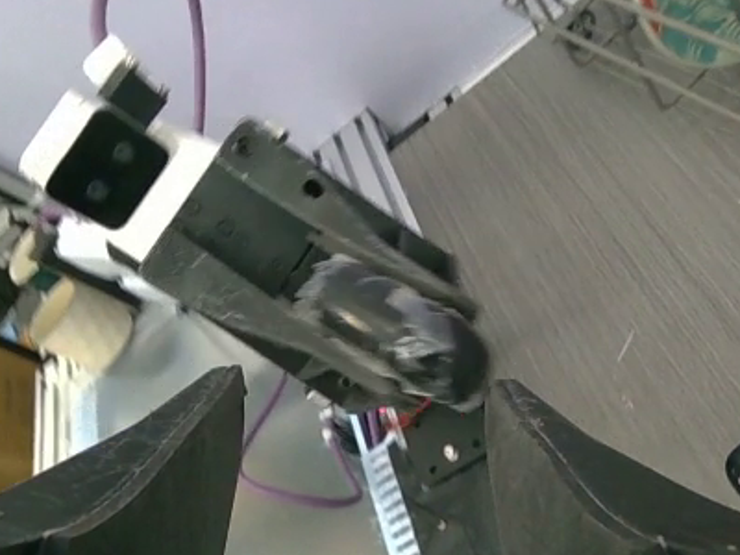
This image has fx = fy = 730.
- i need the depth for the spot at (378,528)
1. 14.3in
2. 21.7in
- 2
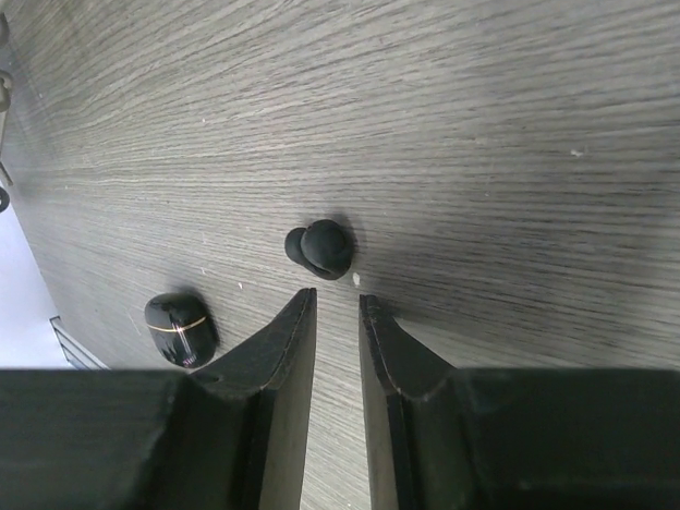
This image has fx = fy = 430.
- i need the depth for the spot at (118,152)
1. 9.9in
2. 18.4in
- 1
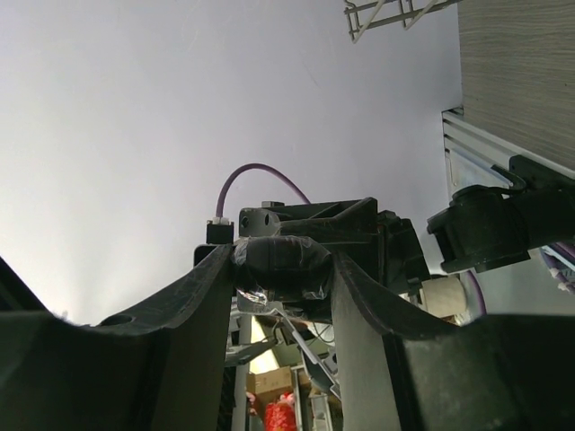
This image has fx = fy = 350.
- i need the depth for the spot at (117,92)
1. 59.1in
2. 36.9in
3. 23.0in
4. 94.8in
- 3
